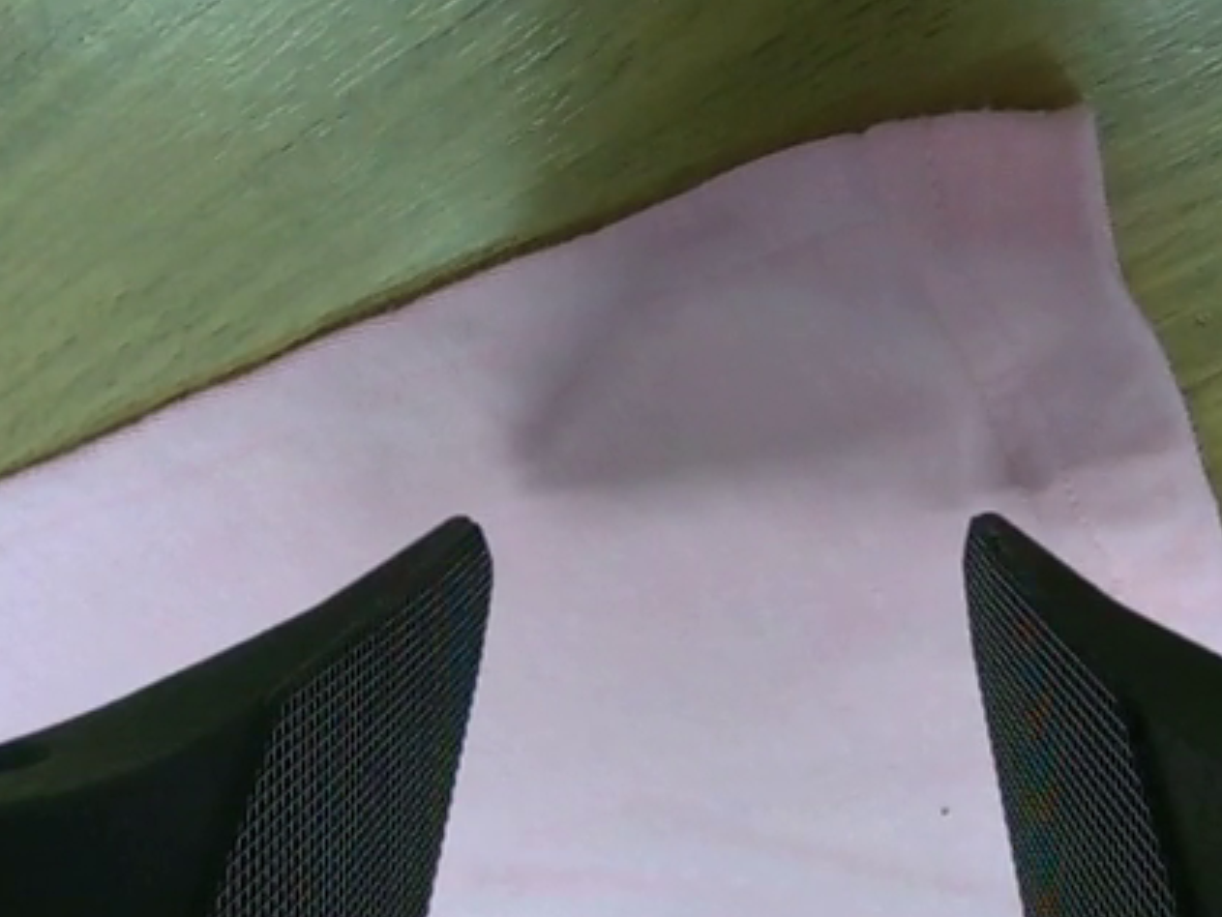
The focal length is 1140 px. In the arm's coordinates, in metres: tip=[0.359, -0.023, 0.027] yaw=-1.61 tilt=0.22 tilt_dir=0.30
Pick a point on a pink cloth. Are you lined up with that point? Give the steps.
Pink cloth: pixel (721, 422)
Going straight down, the gripper lands at: (729, 470)
Offset right in the picture ≈ 0.000 m
Offset up in the picture ≈ 0.009 m
Picture right, in the arm's axes = (cos(yaw), sin(yaw)) = (cos(-1.61), sin(-1.61)) = (-0.039, -0.999)
Picture up, in the arm's axes = (-sin(yaw), cos(yaw)) = (0.999, -0.039)
Move = offset right · picture right + offset up · picture up = 0.000 · (-0.039, -0.999) + 0.009 · (0.999, -0.039) = (0.009, 0.000) m
Goal = tip + move = (0.359, -0.023) + (0.009, 0.000) = (0.368, -0.023) m
Length of the move = √(0.009² + 0.000²) = 0.009 m
Lined up (within 0.02 m)? 0.009 < 0.02, so yes
